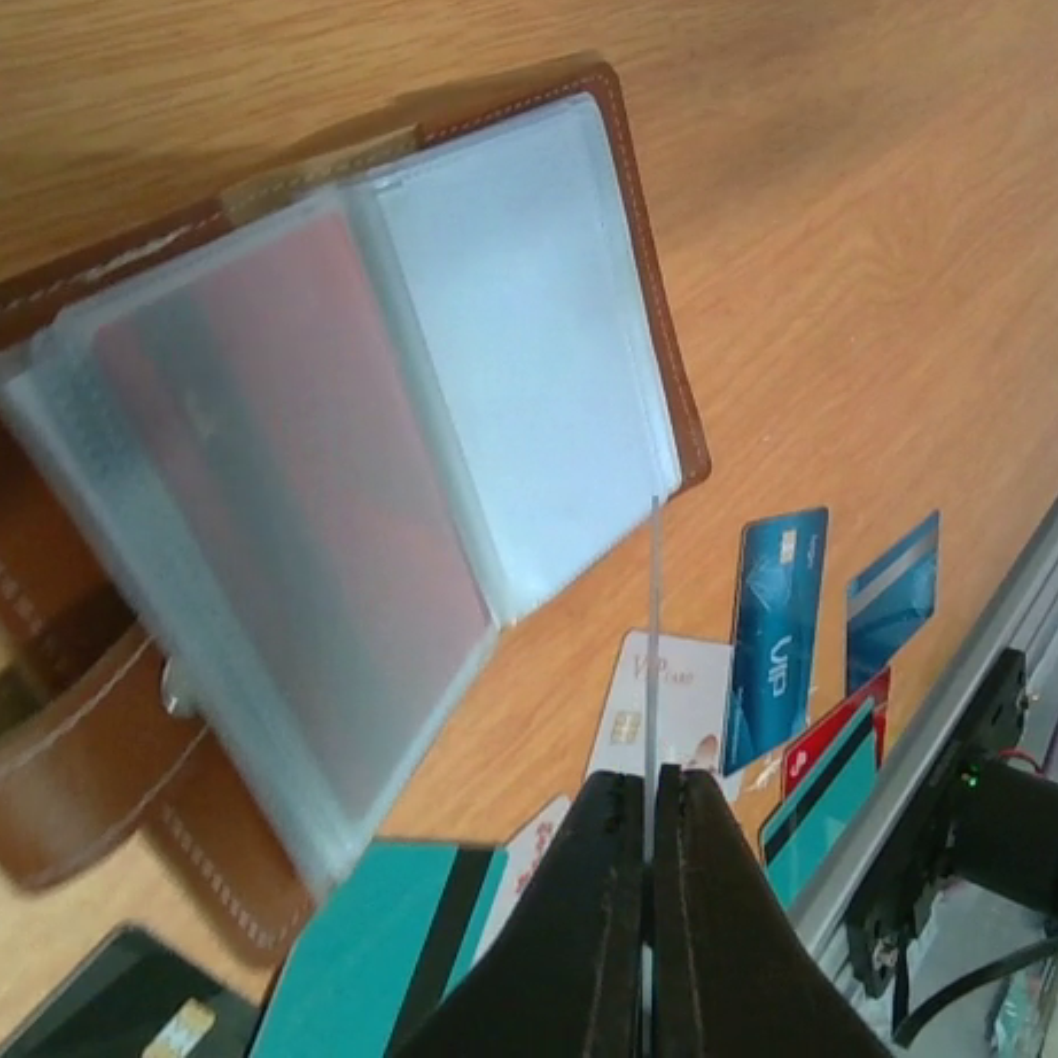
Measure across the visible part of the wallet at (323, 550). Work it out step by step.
Physical span ≈ 9.7 cm
Edge pixels: (172, 216), (419, 761)
Apparent span = √((419 − 172)² + (761 − 216)²) = 598 px
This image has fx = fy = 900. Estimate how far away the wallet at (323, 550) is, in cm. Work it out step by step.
Depth = focal length × physical span / apparent span = 900 × 9.7 / 598 = 14.6 cm
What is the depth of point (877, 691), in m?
0.38
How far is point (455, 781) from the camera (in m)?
0.20
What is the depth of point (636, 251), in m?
0.21
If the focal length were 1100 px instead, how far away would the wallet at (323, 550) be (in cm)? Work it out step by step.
Depth = focal length × physical span / apparent span = 1100 × 9.7 / 598 = 17.8 cm
